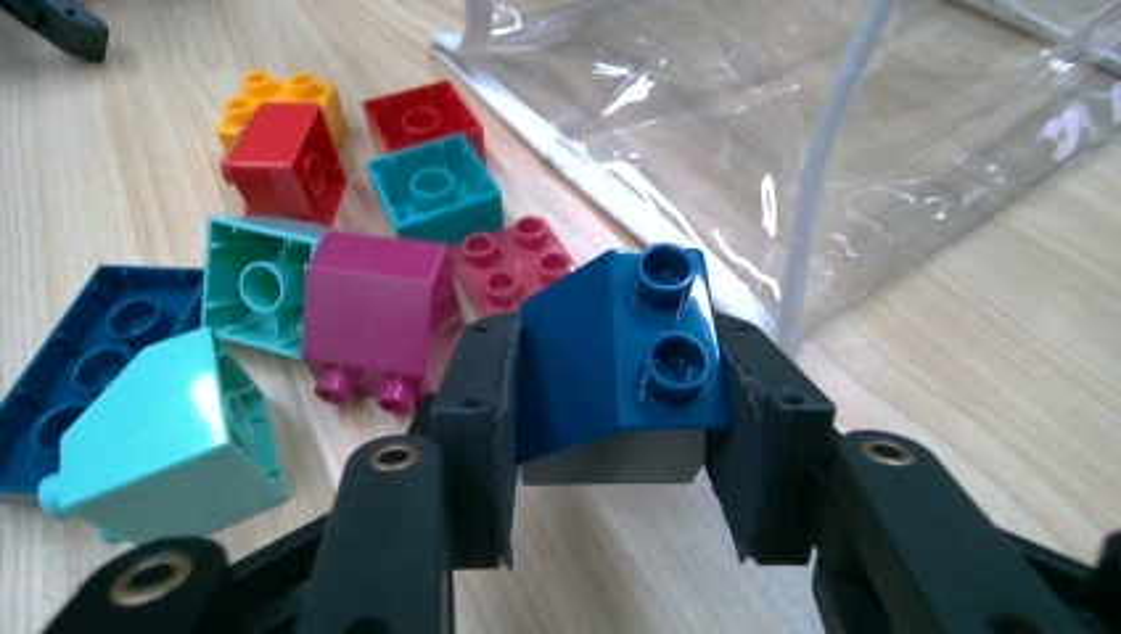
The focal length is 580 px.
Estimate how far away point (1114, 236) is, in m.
0.190
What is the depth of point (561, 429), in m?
0.086
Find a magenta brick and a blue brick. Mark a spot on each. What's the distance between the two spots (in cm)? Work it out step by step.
Magenta brick: at (384, 320), depth ≈ 13.6 cm
Blue brick: at (434, 186), depth ≈ 17.5 cm
Difference across the image ≈ 4.1 cm
Depth difference = 17.5 - 13.6 = 3.9 cm
Distance = √(difference across the image² + depth difference²) = √(4.1² + 3.9²) = 5.7 cm
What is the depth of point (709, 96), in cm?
23.5
